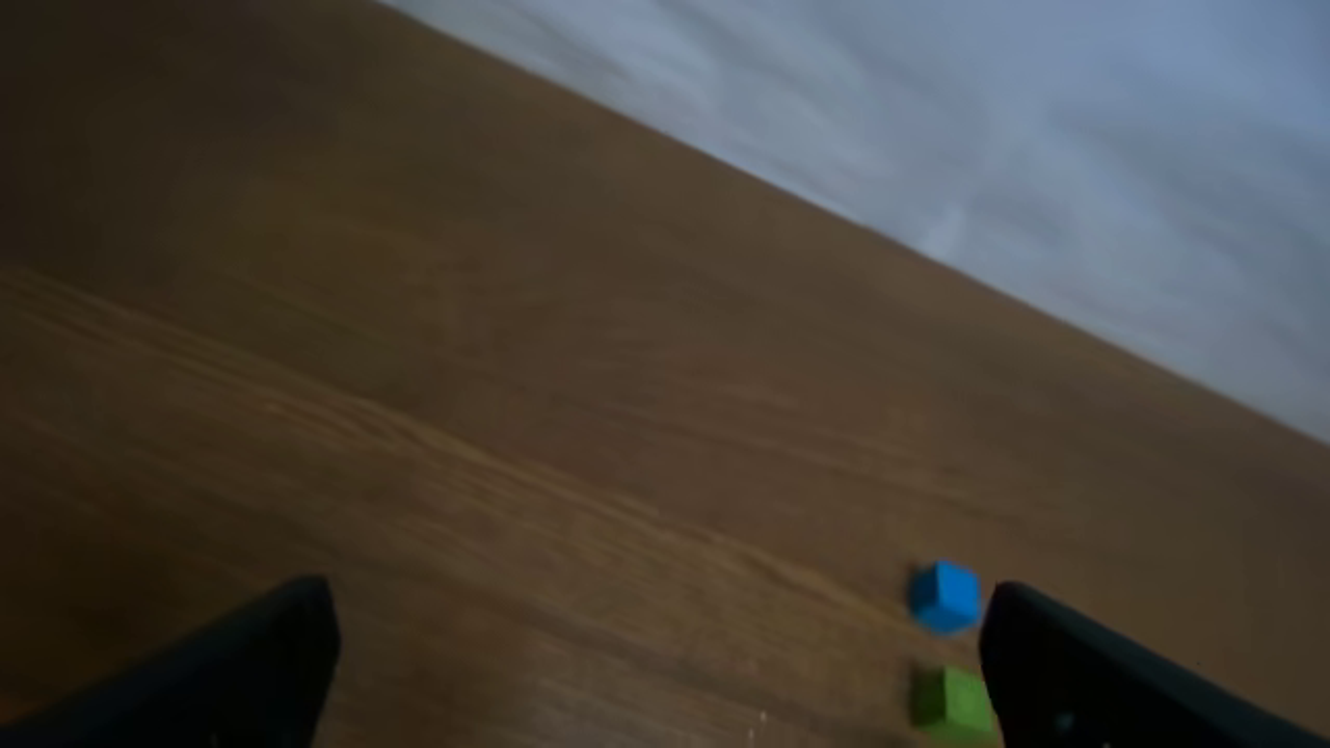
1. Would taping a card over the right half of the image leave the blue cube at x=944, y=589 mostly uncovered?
No
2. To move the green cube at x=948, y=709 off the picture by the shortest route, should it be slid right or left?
Right
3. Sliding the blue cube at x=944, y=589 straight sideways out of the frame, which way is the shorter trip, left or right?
Right
